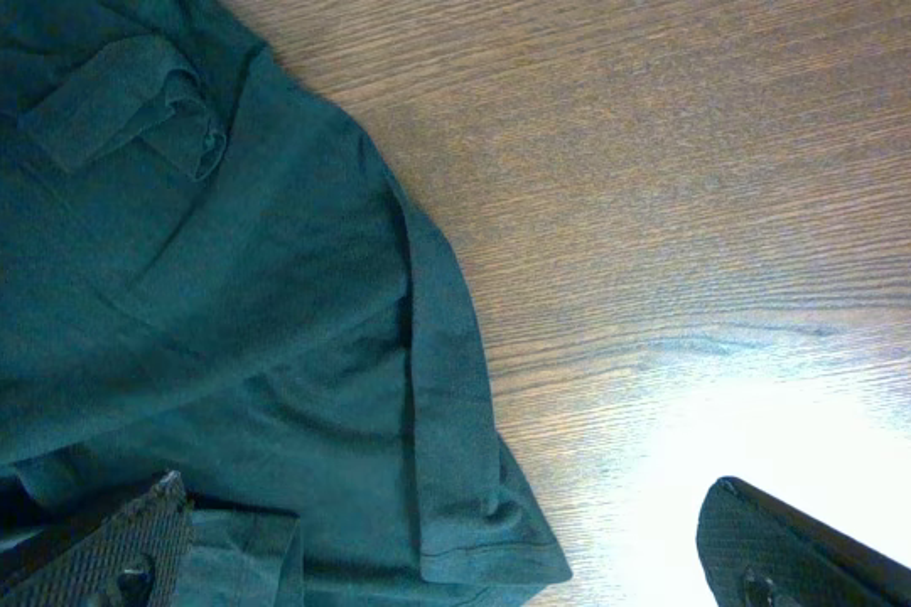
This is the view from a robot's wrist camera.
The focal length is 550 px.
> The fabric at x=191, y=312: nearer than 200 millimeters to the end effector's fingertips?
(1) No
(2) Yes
1
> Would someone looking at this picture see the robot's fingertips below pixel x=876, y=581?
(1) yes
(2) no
2
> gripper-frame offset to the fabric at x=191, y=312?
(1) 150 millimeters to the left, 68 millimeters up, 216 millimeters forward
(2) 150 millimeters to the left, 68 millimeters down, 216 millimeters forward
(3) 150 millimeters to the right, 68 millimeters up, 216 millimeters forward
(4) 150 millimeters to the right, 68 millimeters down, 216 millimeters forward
2
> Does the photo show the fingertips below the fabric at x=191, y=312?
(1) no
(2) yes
2
